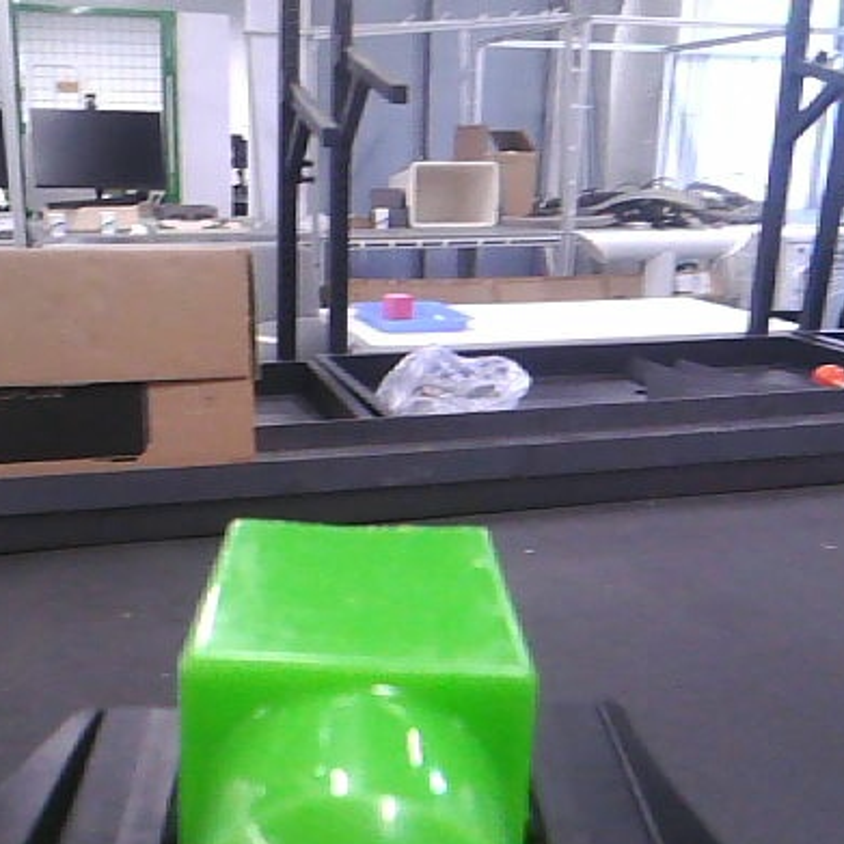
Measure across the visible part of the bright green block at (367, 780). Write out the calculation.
True span ~ 3.0 cm
Edges: (180, 777), (530, 783)
Apparent span = sqrt((530 - 180)**2 + (783 - 777)**2) = 350 px
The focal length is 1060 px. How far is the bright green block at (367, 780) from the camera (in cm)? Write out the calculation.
Depth = focal length * true span / apparent span = 1060 * 3.0 / 350 = 9.1 cm
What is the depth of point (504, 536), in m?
1.06
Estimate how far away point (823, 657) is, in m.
0.82
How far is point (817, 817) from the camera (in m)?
0.63
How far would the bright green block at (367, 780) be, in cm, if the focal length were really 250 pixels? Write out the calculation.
Depth = focal length * true span / apparent span = 250 * 3.0 / 350 = 2.1 cm
